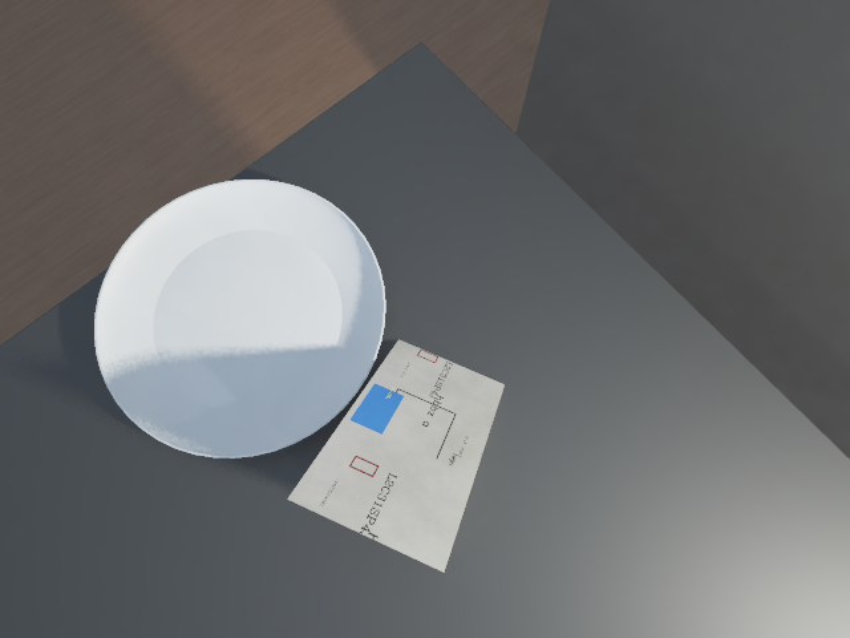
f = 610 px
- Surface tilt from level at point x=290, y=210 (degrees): 24
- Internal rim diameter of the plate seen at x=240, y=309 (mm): 255
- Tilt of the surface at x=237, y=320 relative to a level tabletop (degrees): 0
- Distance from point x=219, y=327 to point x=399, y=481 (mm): 248
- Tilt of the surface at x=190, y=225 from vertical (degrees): 67
